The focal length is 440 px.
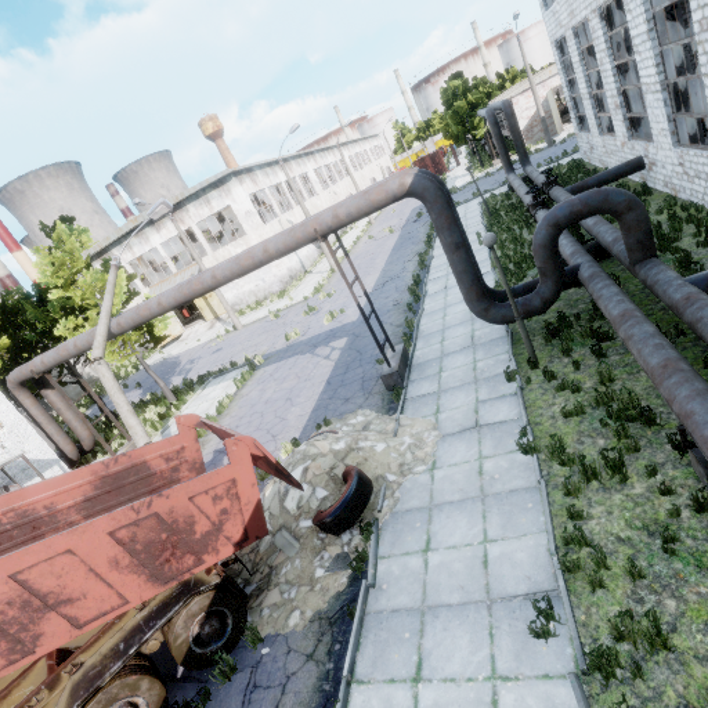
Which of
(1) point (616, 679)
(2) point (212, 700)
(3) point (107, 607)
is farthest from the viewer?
(2) point (212, 700)

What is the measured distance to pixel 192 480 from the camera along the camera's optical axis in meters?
6.92

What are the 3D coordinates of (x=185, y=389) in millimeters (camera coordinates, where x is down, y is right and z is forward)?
(1853, -8978, 23503)

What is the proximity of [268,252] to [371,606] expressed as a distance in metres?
8.69

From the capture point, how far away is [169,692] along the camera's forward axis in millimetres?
7459

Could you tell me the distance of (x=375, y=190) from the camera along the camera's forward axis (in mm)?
10665

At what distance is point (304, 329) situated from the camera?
924 inches

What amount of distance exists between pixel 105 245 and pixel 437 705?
41.6m

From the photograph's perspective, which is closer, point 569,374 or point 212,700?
point 212,700

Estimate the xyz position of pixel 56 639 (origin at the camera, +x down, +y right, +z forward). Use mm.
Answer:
(3792, -3969, 5887)

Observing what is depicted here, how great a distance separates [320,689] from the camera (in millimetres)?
6380

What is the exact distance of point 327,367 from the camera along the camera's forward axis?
56.7 ft

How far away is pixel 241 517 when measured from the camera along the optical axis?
7447 mm

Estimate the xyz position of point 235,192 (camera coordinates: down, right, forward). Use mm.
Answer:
(-12405, -9104, 33683)

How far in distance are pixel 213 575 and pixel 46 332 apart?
19.7 metres

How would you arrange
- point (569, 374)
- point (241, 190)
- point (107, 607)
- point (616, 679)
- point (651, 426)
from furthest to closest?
point (241, 190) > point (569, 374) > point (651, 426) > point (107, 607) > point (616, 679)

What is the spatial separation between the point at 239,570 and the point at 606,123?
26.1 meters

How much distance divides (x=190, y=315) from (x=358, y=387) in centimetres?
4019

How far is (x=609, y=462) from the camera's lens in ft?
23.2

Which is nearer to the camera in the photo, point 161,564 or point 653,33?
point 161,564

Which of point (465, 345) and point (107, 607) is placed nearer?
point (107, 607)

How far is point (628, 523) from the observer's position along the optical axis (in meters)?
6.41

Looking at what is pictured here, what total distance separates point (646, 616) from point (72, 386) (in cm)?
4222
